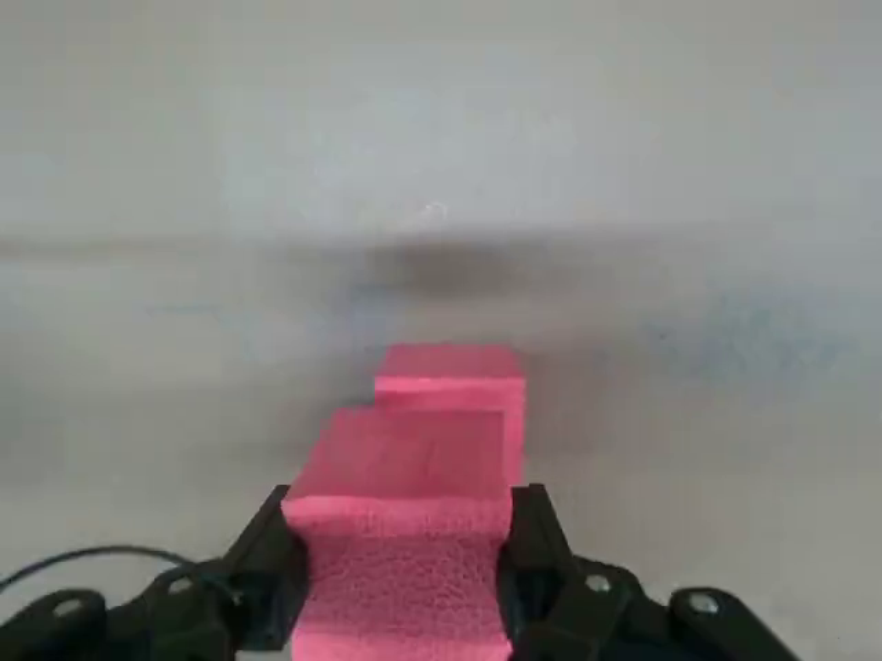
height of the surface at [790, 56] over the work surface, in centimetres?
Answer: 0.0 centimetres
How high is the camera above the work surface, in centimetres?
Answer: 27.3 centimetres
